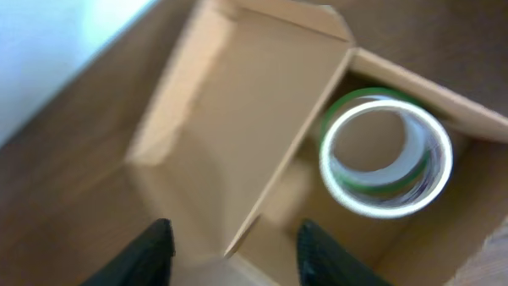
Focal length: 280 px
**Question:** need to line up on the box at pixel 266,62, how much each way
**Answer:** right: 27mm, up: 19mm

**Question:** Say whether the arm needs to shift left or right to align with the pale tape roll at pixel 394,210.
**Answer:** right

**Question:** Is the box at pixel 266,62 beyond where the jaws end up after a 400mm advance along their pointing direction? Answer yes or no.
**Answer:** no

